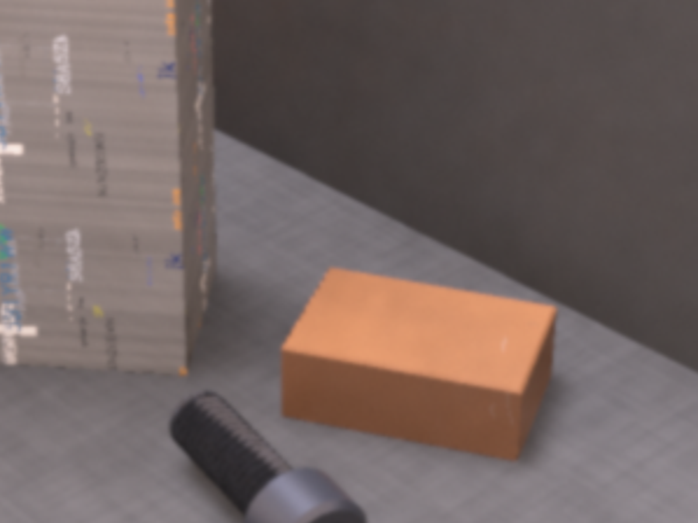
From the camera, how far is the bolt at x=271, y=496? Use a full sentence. The image puts the bolt at x=271, y=496 at a depth of 0.473m.
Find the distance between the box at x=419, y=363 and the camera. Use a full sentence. Looking through the camera, the box at x=419, y=363 is about 0.519m away.
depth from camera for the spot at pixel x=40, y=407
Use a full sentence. Measured from the camera, the spot at pixel x=40, y=407 is 0.539m away.
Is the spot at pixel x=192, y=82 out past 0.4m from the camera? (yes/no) yes
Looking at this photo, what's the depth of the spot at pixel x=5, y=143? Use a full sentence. The camera sees the spot at pixel x=5, y=143 at a depth of 0.519m.
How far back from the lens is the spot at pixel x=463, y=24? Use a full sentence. The camera depth at the spot at pixel x=463, y=24 is 0.568m.
